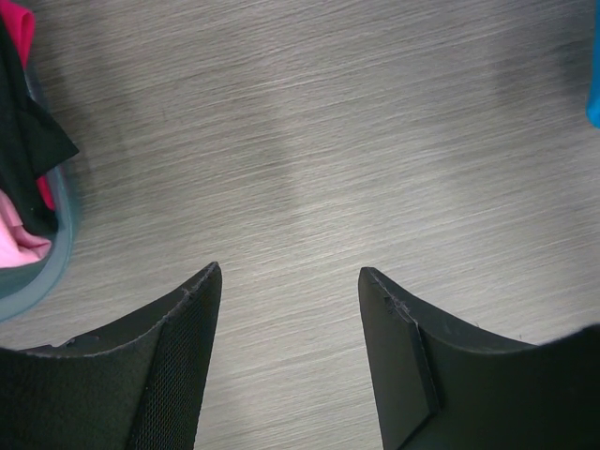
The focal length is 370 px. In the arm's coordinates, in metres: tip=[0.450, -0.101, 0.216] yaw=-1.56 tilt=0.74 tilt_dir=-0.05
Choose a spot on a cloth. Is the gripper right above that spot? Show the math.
Cloth: at (22, 248)
Spot straight below the gripper: (282, 217)
Offset right in the image ≈ -0.186 m
Offset up in the image ≈ -0.012 m
Image right, in the arm's axes = (cos(yaw), sin(yaw)) = (cos(-1.56), sin(-1.56)) = (0.011, -1.000)
Image up, in the arm's axes = (-sin(yaw), cos(yaw)) = (1.000, 0.011)
Move = offset right × image right + offset up × image up = -0.186 × (0.011, -1.000) + (-0.012) × (1.000, 0.011) = (-0.014, 0.186) m
Goal = tip + move = (0.450, -0.101) + (-0.014, 0.186) = (0.436, 0.085) m
Length of the move = √((-0.014)² + 0.186²) = 0.187 m
Lined up (within 0.02 m)? 0.187 ≥ 0.02, so no
